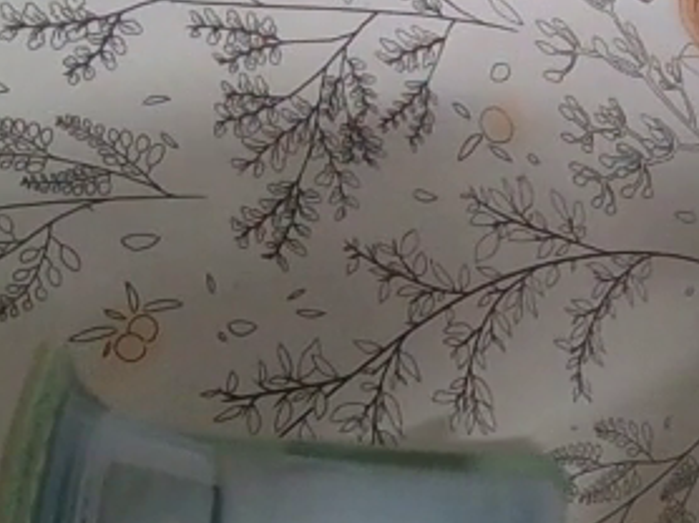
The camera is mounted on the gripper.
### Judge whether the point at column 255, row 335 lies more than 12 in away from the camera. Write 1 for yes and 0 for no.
0

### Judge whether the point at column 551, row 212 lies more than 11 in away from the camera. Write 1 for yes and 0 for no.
0

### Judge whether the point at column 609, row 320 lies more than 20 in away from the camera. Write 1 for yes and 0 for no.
0

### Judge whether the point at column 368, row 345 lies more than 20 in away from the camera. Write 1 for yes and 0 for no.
0

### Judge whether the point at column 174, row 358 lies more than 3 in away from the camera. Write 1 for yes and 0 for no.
1

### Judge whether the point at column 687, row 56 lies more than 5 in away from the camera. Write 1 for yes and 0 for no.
1

